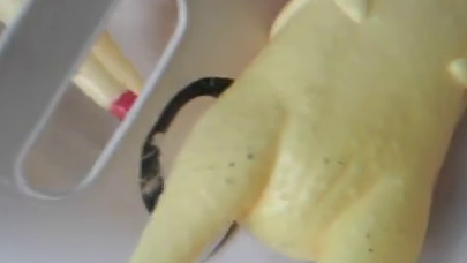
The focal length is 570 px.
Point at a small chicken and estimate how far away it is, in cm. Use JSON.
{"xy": [318, 152], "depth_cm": 17.9}
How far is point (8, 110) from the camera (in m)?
0.16
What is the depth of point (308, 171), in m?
0.18
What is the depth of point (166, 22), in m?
0.20
